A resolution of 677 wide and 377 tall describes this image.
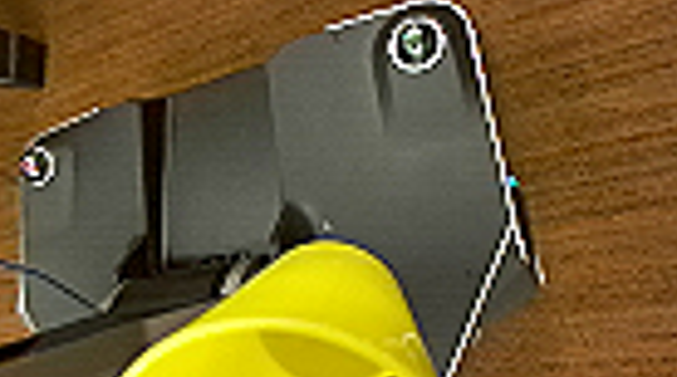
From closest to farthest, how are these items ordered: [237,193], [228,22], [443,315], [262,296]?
[262,296] < [443,315] < [237,193] < [228,22]

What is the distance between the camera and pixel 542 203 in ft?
2.047

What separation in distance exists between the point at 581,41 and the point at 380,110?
36.1 cm

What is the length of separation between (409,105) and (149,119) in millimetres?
356

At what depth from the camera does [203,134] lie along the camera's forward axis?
58.9 centimetres

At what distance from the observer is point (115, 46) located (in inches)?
36.00

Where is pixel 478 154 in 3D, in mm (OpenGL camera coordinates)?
(131, 32, -415)

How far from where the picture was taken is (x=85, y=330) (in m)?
0.290

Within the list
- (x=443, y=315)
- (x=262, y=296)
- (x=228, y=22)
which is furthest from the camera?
(x=228, y=22)

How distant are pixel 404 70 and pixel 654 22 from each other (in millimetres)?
394

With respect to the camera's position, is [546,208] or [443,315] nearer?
[443,315]

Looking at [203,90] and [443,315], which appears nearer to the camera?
[443,315]

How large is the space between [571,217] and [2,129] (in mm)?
1201

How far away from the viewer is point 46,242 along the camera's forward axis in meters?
0.617

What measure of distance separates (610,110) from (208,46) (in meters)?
0.678

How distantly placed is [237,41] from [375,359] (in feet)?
2.624

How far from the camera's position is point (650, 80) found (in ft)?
1.938

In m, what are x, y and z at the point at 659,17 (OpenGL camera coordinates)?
(0.427, 0.229, -0.584)

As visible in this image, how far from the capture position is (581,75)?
0.617 m

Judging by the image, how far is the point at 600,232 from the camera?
60.9 cm

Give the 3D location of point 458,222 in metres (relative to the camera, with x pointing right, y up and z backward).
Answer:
(0.112, -0.032, -0.410)

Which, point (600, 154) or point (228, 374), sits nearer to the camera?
point (228, 374)

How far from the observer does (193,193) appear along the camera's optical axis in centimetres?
57.4
